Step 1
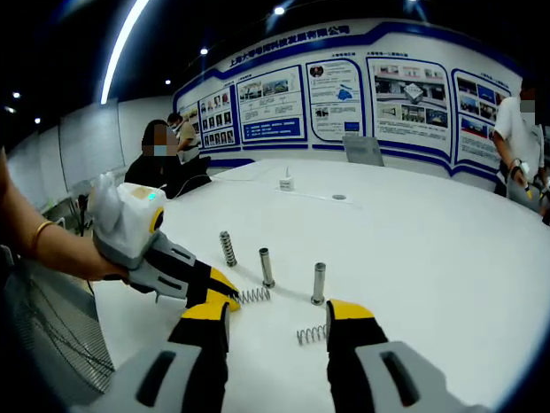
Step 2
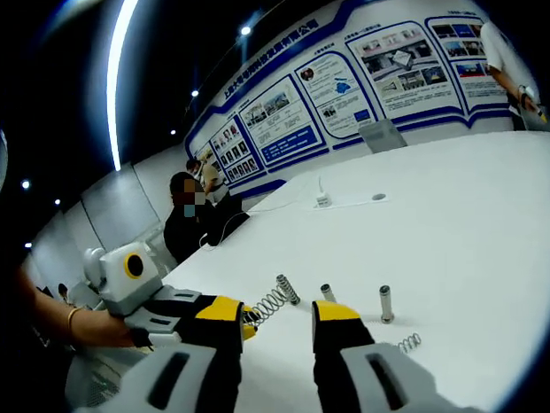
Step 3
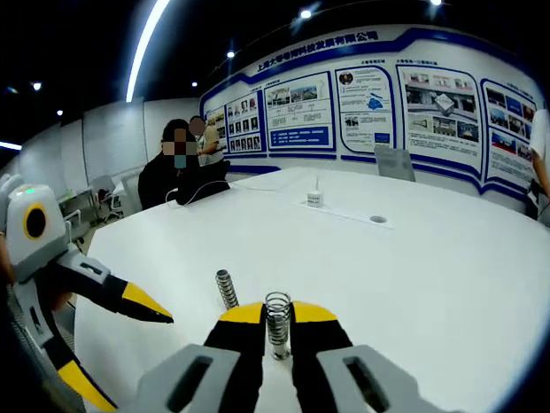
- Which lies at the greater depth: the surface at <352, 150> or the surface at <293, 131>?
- the surface at <293, 131>
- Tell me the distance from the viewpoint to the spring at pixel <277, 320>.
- 4.0in
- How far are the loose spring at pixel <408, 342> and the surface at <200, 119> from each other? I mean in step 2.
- 170.1in
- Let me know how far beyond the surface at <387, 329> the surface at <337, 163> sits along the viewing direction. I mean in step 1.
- 33.7in
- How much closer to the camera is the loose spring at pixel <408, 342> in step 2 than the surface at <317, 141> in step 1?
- 83.6in
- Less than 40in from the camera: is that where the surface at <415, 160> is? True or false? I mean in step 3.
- false
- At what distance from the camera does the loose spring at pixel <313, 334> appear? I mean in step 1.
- 6.1in
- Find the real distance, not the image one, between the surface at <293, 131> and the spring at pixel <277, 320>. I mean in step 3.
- 105.6in
